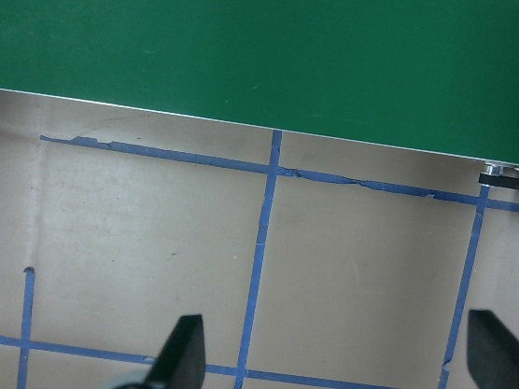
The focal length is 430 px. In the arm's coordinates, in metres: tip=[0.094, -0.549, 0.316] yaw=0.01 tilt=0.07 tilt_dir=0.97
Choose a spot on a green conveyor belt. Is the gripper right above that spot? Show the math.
Green conveyor belt: pixel (161, 25)
Spot straight below the gripper: (301, 201)
Gap right in the picture ≈ -0.124 m
Gap up in the picture ≈ 0.173 m
Picture right, in the arm's axes = (cos(yaw), sin(yaw)) = (cos(0.01), sin(0.01)) = (1.000, 0.010)
Picture up, in the arm's axes = (-sin(yaw), cos(yaw)) = (-0.010, 1.000)
Move = gap right * picture right + gap up * picture up = -0.124 * (1.000, 0.010) + 0.173 * (-0.010, 1.000) = (-0.126, 0.172) m
New position = tip + move = (0.094, -0.549) + (-0.126, 0.172) = (-0.032, -0.377) m
Length of the move = sqrt((-0.126)^2 + 0.172^2) = 0.213 m
Lined up (within 0.02 m)? 0.213 >= 0.02, so no
